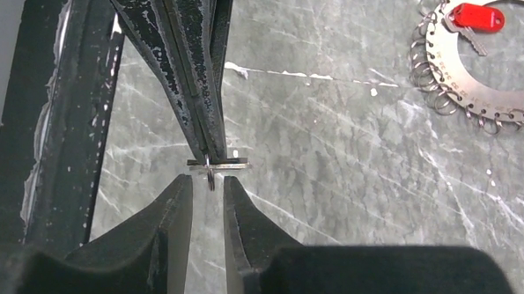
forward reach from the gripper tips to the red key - 225 mm.
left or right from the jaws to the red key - Right.
